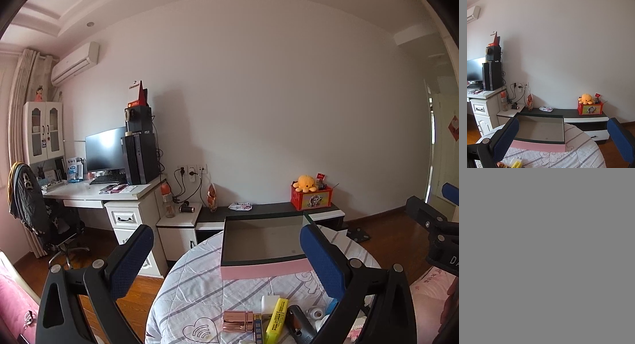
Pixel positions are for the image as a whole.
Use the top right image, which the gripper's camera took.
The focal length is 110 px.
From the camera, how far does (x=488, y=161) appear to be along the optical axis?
0.044m

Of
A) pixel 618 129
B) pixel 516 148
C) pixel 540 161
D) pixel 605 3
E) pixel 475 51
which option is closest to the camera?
pixel 618 129

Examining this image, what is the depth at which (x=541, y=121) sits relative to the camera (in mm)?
599

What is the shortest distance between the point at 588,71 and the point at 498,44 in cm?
135.5

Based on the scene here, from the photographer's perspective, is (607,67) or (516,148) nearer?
(516,148)

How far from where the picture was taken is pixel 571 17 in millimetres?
1332

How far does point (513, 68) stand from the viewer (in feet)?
4.941

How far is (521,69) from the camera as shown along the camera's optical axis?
1502mm

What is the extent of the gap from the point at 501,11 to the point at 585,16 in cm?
141.6

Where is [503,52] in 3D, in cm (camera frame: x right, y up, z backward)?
(-75.0, 49.6, -148.0)

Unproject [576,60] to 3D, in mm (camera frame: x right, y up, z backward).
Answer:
(359, 339, -1425)

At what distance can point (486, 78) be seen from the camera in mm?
1196

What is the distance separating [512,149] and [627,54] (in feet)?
6.154

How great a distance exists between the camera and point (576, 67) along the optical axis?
144.2 cm

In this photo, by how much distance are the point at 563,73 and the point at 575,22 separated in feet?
2.602

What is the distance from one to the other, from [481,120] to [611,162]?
1.701 metres

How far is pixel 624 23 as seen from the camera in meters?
1.253

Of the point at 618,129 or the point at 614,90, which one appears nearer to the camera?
the point at 618,129

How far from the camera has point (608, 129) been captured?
9.1 centimetres

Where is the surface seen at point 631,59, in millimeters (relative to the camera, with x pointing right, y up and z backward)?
(1320, 442, -1342)

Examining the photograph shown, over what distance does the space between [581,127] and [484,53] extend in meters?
1.904

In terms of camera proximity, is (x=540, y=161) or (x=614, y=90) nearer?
(x=540, y=161)

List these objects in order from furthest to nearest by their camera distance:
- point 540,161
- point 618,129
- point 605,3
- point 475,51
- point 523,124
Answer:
point 475,51 > point 605,3 > point 523,124 > point 540,161 > point 618,129
